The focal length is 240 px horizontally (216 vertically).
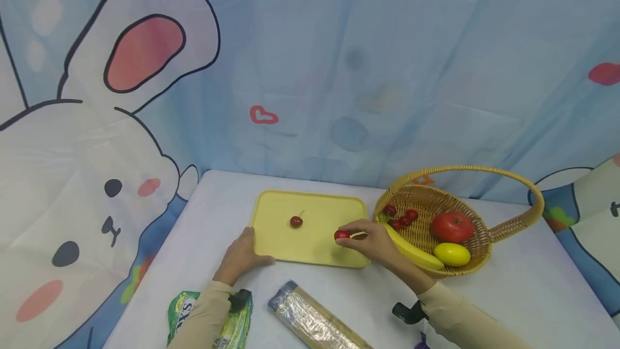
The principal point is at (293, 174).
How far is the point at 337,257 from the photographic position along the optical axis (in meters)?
0.584

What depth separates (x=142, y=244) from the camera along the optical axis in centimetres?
55.0

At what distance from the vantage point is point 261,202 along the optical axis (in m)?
0.683

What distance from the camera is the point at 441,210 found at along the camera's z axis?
653mm

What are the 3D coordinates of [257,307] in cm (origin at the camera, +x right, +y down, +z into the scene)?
(-7.6, 31.0, 49.9)

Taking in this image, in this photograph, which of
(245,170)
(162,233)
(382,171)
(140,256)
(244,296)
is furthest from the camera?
(245,170)

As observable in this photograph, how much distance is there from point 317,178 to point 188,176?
14.86 inches

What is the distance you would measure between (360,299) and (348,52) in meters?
0.558

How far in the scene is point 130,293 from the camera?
1.665ft

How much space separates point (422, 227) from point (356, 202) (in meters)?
0.182

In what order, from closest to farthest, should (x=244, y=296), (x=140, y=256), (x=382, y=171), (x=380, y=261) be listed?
(x=380, y=261) → (x=244, y=296) → (x=140, y=256) → (x=382, y=171)

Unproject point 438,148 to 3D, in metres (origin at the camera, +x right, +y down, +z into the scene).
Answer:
(0.356, -0.072, 0.586)

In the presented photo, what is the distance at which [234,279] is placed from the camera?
45.7cm

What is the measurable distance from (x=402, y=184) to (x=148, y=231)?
22.80 inches

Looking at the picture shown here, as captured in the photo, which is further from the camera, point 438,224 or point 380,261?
point 438,224

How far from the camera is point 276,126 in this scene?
59.8cm

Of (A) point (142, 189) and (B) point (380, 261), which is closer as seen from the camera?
(B) point (380, 261)

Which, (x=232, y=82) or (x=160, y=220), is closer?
(x=232, y=82)

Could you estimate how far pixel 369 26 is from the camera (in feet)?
1.341

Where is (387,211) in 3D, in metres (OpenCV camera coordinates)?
(0.252, 0.109, 0.639)

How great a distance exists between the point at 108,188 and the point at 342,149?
520 mm

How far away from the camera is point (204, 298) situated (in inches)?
16.12

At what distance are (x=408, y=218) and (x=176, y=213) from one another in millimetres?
619
